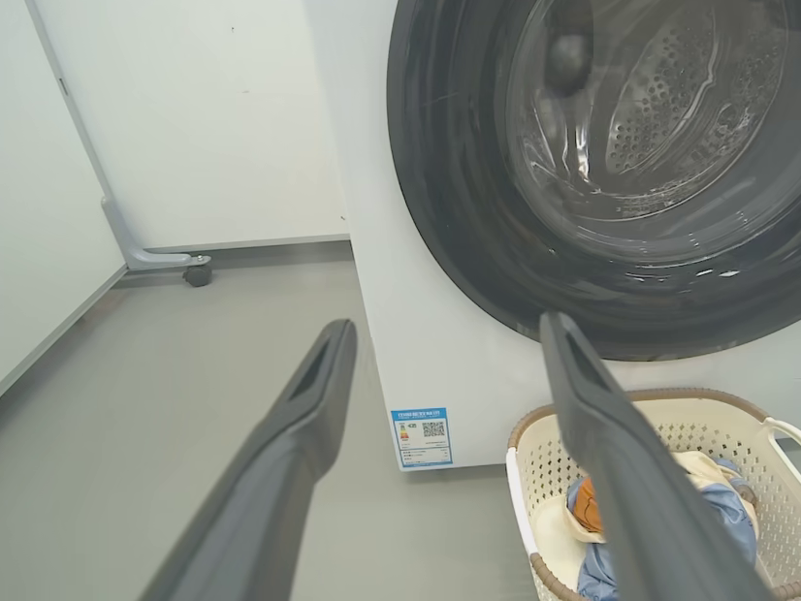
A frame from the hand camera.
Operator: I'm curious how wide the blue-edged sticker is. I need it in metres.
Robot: 0.064 metres
